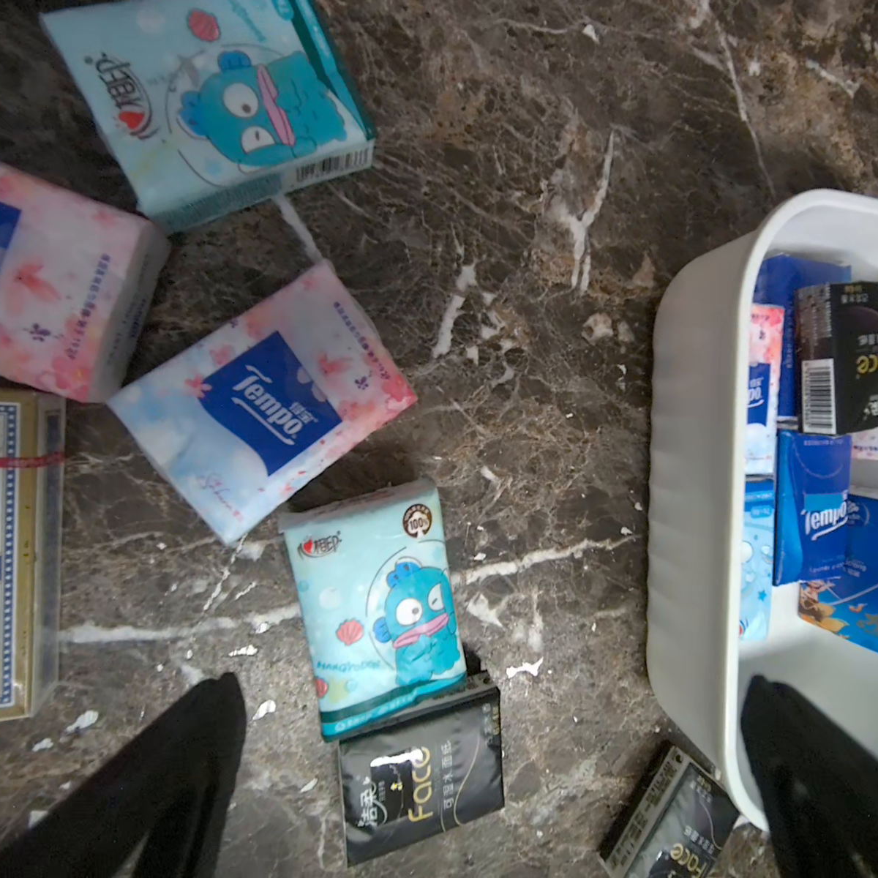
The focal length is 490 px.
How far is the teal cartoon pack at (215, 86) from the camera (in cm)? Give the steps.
Actual span ≈ 6.9 cm
Edges: (98, 127), (332, 47)
Span in the image = √((332 - 98)² + (127 - 47)²) = 247 px
Distance from the camera = focal length × actual span / span in the image = 490 × 6.9 / 247 = 13.7 cm
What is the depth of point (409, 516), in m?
0.171
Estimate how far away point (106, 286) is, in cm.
13.4
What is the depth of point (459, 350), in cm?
20.5
